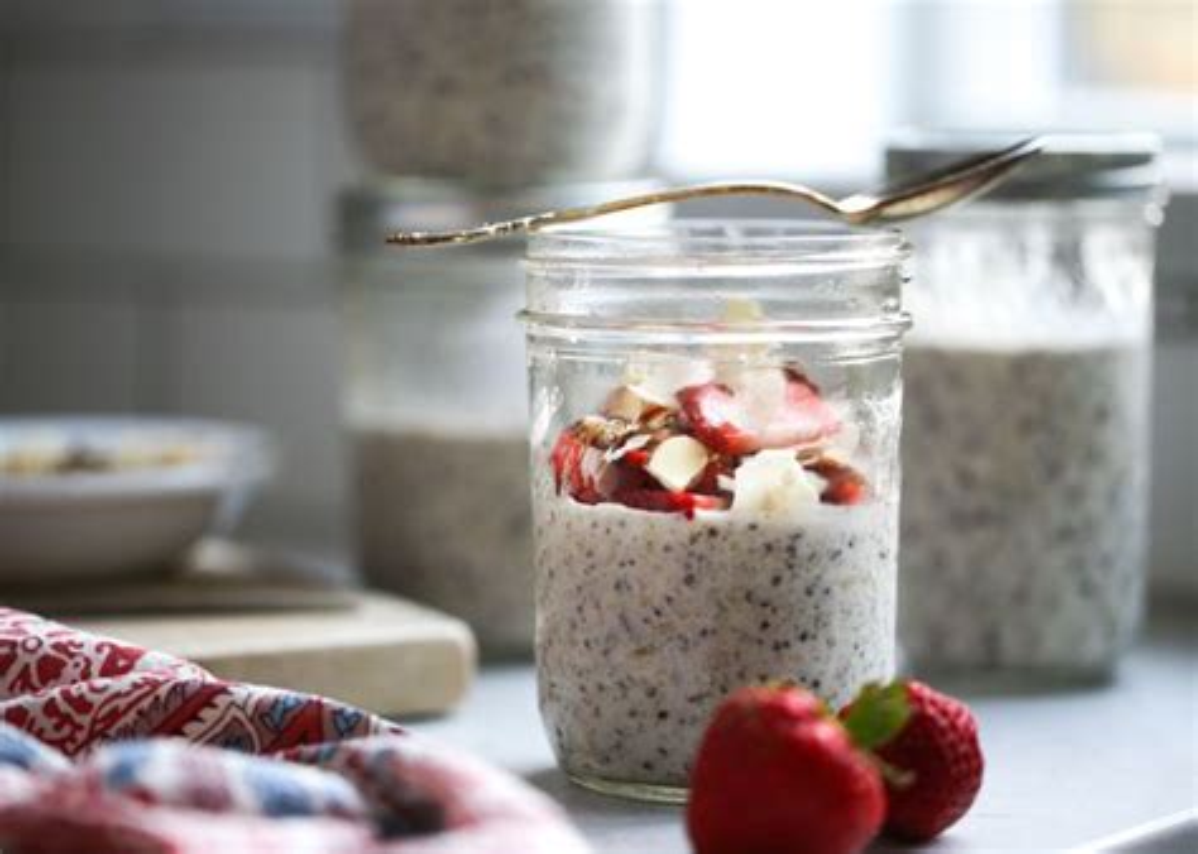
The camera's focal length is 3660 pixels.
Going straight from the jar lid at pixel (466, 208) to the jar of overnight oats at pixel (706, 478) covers 22.7cm.
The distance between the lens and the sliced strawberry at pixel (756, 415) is 79.9cm.
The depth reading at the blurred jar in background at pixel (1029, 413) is 94.4cm.
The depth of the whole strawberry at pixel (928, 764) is 77.1cm.
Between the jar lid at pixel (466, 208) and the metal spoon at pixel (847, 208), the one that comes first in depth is the metal spoon.
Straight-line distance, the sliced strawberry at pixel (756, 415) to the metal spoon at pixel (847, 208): 7.3cm.
